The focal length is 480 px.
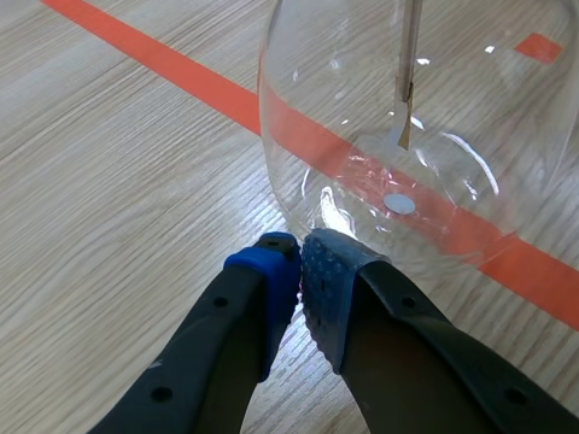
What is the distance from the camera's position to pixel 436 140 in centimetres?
20.4

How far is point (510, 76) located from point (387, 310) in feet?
0.584

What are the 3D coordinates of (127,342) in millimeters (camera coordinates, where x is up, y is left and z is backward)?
(-46, 59, -167)

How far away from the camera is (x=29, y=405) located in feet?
0.515

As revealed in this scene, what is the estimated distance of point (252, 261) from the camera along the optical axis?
0.344 ft

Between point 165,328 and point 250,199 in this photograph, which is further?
point 250,199

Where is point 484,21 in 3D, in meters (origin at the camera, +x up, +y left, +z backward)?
(0.102, -0.101, -0.253)

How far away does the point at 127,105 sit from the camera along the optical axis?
25.5 centimetres

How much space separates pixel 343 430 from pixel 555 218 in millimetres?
106

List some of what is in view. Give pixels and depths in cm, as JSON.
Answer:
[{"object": "flask", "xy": [422, 92], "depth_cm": 22.6}]

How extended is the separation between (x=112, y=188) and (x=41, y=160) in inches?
2.05

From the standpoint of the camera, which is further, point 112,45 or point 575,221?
point 112,45

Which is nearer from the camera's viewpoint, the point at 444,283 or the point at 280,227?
the point at 444,283

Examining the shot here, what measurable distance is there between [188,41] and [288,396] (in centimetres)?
22.0

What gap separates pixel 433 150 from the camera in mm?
201

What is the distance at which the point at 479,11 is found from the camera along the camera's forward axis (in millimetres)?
259

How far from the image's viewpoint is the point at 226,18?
11.56 inches

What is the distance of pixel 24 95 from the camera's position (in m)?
0.277
